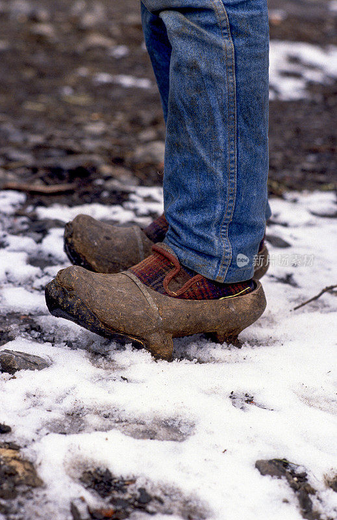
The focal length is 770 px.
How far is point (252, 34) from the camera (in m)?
0.988
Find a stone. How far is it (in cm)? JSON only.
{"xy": [150, 153], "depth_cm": 166.6}
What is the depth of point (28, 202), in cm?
138.7
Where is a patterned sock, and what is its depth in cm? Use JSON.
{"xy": [182, 277], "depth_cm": 104.2}
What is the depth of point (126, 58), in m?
2.457
